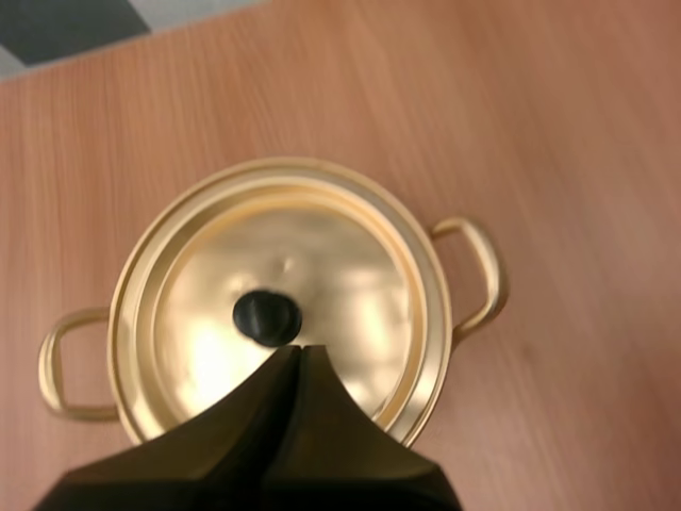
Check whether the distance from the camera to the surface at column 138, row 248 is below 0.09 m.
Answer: no
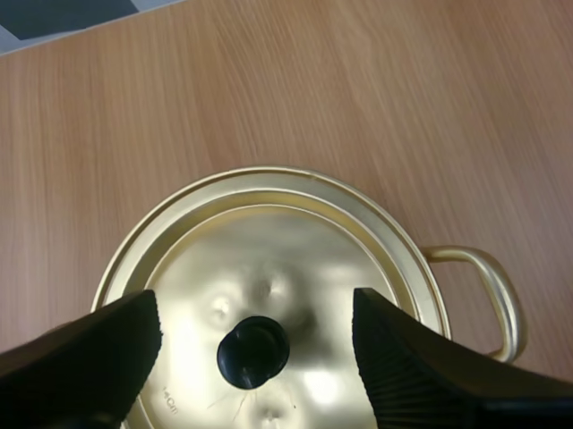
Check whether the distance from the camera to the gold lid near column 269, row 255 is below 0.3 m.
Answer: yes
